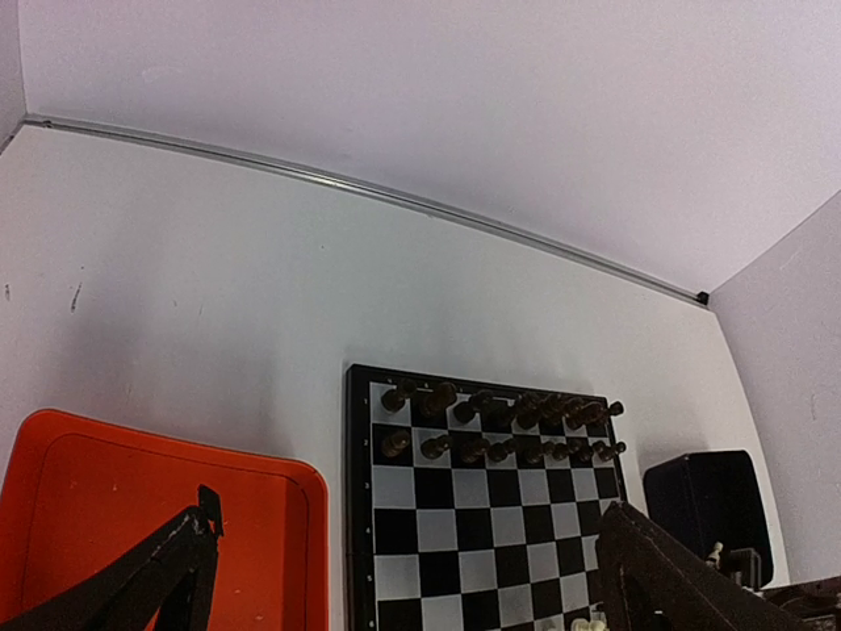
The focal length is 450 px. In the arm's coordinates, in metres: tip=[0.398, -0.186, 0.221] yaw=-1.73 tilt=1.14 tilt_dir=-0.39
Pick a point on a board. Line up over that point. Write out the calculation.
Board: at (480, 546)
Where the gripper would land: (259, 567)
Error right in the image ≈ 0.156 m
Error up in the image ≈ 0.025 m
Image right, in the arm's axes = (cos(yaw), sin(yaw)) = (cos(-1.73), sin(-1.73)) = (-0.159, -0.987)
Image up, in the arm's axes = (-sin(yaw), cos(yaw)) = (0.987, -0.159)
Move = error right · image right + error up · image up = 0.156 · (-0.159, -0.987) + 0.025 · (0.987, -0.159) = (0.000, -0.158) m
New position = tip + move = (0.398, -0.186) + (0.000, -0.158) = (0.398, -0.344) m
Length of the move = √(0.000² + (-0.158)²) = 0.158 m
Lined up before moving (within 0.02 m)? 0.158 ≥ 0.02, so no
